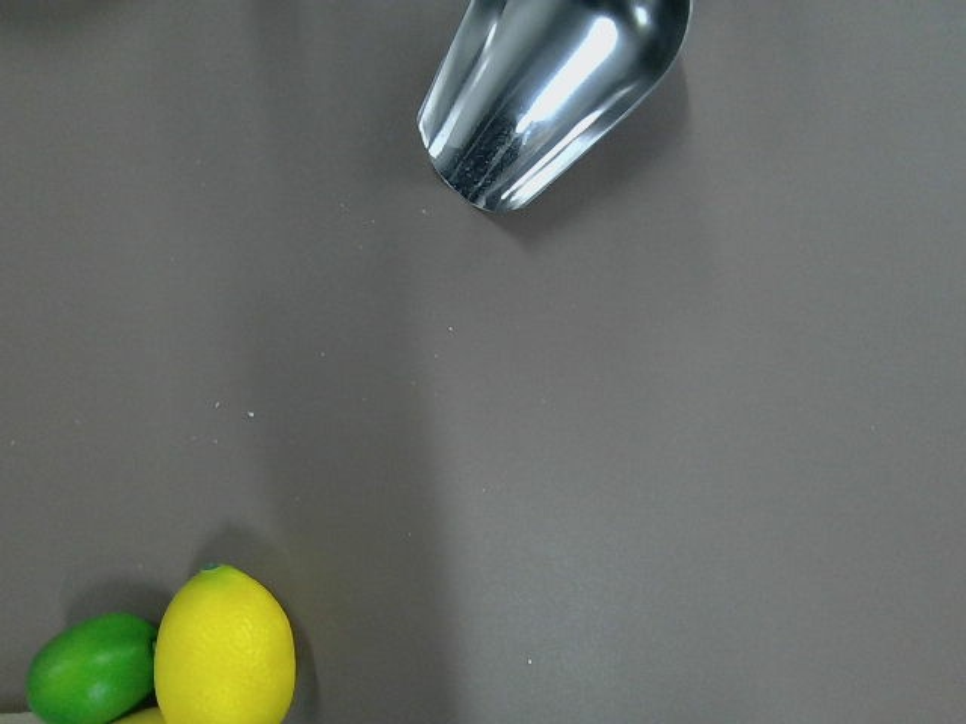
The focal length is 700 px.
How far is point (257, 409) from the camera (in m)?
0.383
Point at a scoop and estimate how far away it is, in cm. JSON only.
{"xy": [538, 76], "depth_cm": 34.0}
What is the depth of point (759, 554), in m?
0.364
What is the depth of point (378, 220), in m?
0.374
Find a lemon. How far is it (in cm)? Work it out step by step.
Pixel: (227, 647)
Endpoints: (157, 644), (293, 644)
Span in pixels = 293 − 157 = 136 px
Real span ≈ 6.4 cm
Depth = focal length × real span / span in pixels = 700 × 6.4 / 136 = 32.9 cm
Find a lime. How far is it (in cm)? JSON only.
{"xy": [92, 674], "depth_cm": 34.5}
